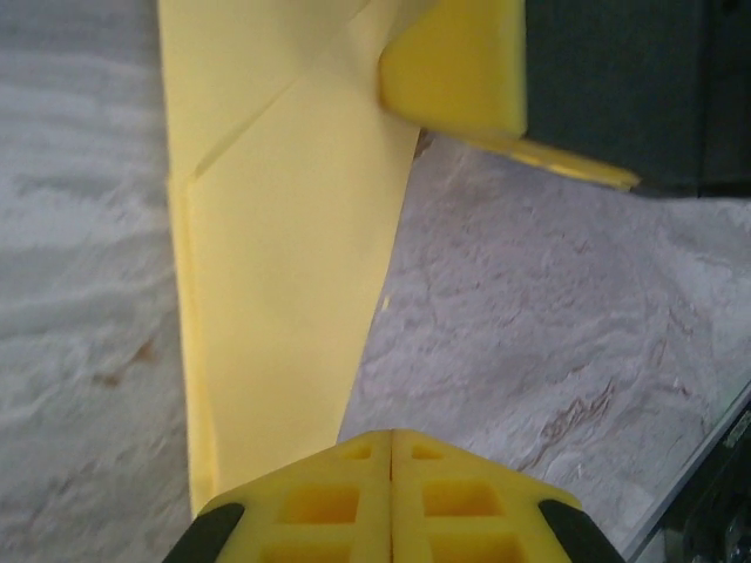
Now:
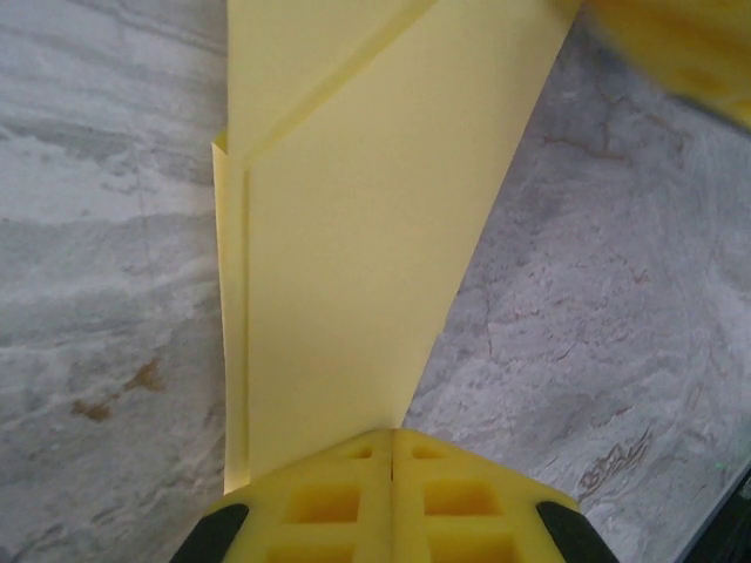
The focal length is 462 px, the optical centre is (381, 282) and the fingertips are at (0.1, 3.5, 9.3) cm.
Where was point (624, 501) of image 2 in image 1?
[592, 450]
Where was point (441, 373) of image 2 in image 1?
[390, 341]
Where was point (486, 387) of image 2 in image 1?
[435, 352]
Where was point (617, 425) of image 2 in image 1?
[575, 381]
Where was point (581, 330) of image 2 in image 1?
[525, 298]
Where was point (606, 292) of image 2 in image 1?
[546, 263]
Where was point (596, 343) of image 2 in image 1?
[542, 308]
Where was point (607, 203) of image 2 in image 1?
[537, 186]
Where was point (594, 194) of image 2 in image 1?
[522, 179]
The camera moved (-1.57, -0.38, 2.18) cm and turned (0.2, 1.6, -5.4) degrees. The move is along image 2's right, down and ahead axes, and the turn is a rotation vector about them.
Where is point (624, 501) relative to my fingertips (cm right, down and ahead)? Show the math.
Match in image 1: (592, 450)
Lens distortion: small
Corrected for the turn = (592, 450) rotated by (-0.2, -1.6, 5.4) degrees = (560, 468)
Parallax in x = 560 - 624 = -64 px
Pixels from centre = 560 - 381 = 179 px
Depth = (focal length * move right - pixels from centre * move ahead) / parallax = (462 * (-1.57) - 179 * 2.18) / (-64) = (-725.34 - 390.22) / (-64) = -1115.56 / (-64) = 17.4 cm
Right of the camera: about 9.3 cm
Down from the camera: about 8.4 cm
From the fingertips = (right, down, depth) - fingertips = (9.3, 8.4, 17.4) - (0.1, 3.5, 9.3) = (9.2, 4.9, 8.1) cm
Between the fingers? no
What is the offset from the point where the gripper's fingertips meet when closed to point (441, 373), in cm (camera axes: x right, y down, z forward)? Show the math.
Match in image 1: (390, 341)
Lens distortion: small
Corrected for the turn = (390, 341) rotated by (-0.2, -1.6, 5.4) degrees = (371, 343)
Parallax in x = 371 - 441 = -70 px
Pixels from centre = 371 - 381 = -10 px
Depth = (focal length * move right - pixels from centre * move ahead) / parallax = (462 * (-1.57) - (-10) * 2.18) / (-70) = (-725.34 - (-21.8)) / (-70) = -703.54 / (-70) = 10.1 cm
Right of the camera = (x - centre x) * depth / focal length = (441 - 381) * 10.1 / 462 = 1.3 cm
Down from the camera = (y - centre y) * depth / focal length = (373 - 282) * 10.1 / 462 = 2.0 cm
From the fingertips = (right, down, depth) - fingertips = (1.3, 2.0, 10.1) - (0.1, 3.5, 9.3) = (1.2, -1.5, 0.8) cm
Between the fingers? maybe
